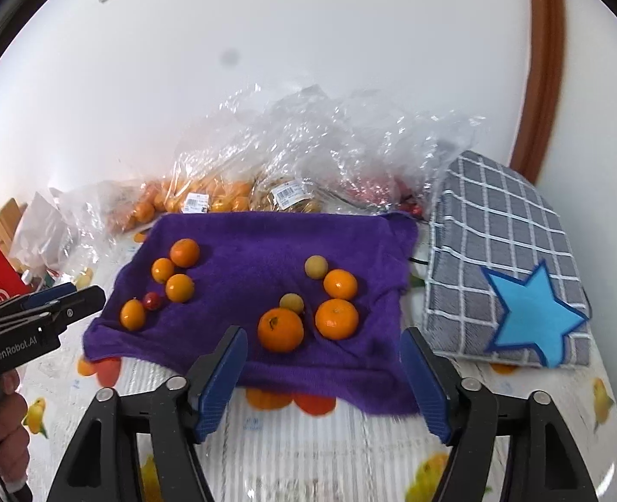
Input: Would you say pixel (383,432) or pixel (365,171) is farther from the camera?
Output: My answer is pixel (365,171).
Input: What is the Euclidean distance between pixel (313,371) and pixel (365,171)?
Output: Somewhere around 27.2 centimetres.
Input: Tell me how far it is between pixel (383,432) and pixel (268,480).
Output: Looks like 10.6 centimetres.
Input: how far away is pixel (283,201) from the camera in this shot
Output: That's 37.7 centimetres.
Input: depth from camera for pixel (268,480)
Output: I'd say 15.4 centimetres.
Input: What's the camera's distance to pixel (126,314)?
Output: 24.8 centimetres from the camera.
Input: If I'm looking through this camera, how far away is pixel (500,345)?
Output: I'd estimate 19.6 centimetres.
